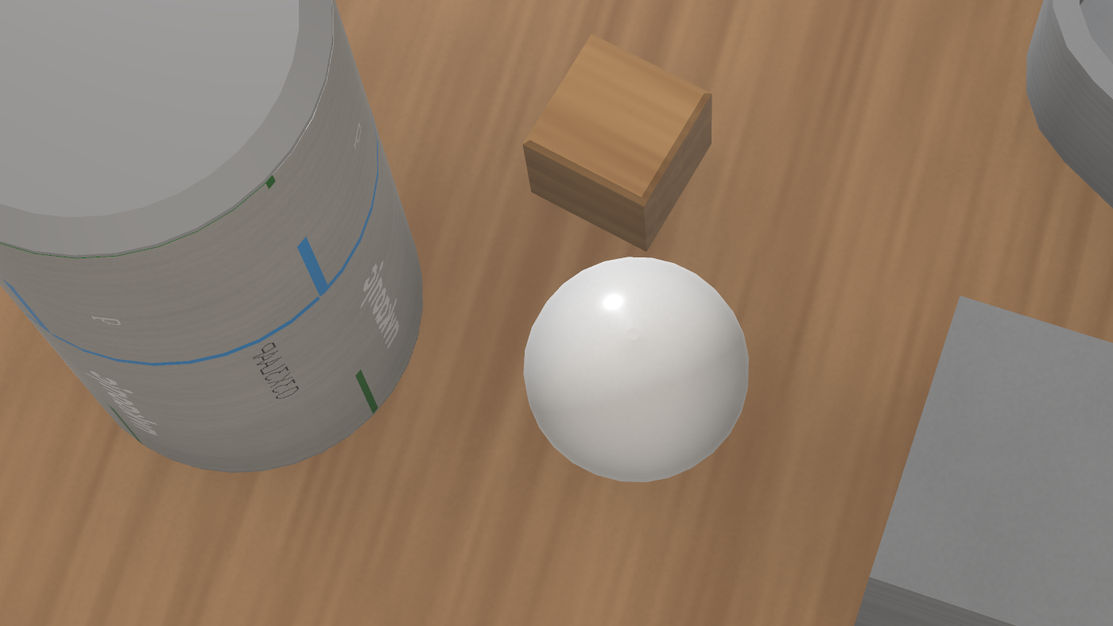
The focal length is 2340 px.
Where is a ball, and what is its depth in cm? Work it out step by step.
Pixel: (636, 369)
Endpoints: (524, 369), (748, 369)
Span in pixels = 748 - 524 = 224 px
True span ~ 3.9 cm
Distance from the camera = focal length * true span / span in pixels = 2340 * 3.9 / 224 = 40.7 cm
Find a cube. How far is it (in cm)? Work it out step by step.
Pixel: (618, 141)
Endpoints: (579, 216), (657, 66)
Span in pixels = sqrt((657 - 579)**2 + (216 - 66)**2) = 169 px
True span ~ 3.3 cm
Distance from the camera = focal length * true span / span in pixels = 2340 * 3.3 / 169 = 45.7 cm
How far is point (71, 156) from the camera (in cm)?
32.1
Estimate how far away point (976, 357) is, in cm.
38.0
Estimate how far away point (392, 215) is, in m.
0.393
